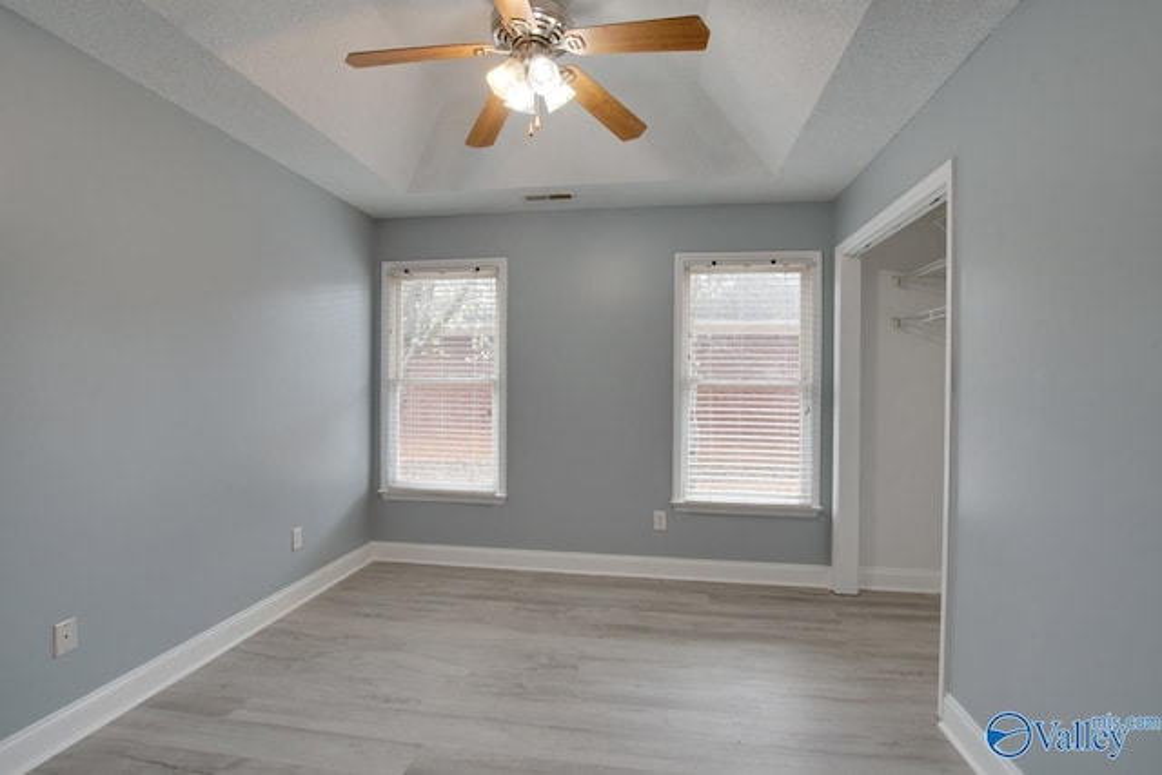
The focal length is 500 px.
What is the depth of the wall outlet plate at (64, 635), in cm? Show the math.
Opposite edges: (65, 618), (65, 655)
True span ~ 13.0 cm
Span in pixels = 655 - 618 = 37 px
Distance = focal length * true span / span in pixels = 500 * 13.0 / 37 = 175.7 cm
